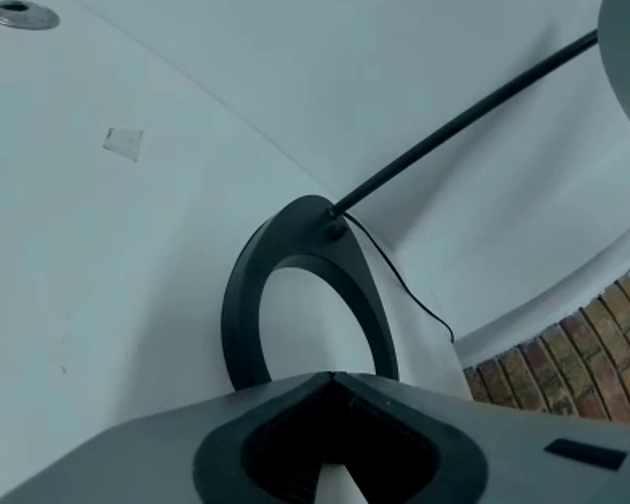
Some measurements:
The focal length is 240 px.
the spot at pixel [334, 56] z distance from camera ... 19.9 centimeters
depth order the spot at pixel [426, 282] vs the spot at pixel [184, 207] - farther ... the spot at pixel [426, 282]
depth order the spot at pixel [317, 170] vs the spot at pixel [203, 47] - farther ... the spot at pixel [317, 170]
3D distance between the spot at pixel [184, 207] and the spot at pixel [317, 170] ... 20.1 centimeters
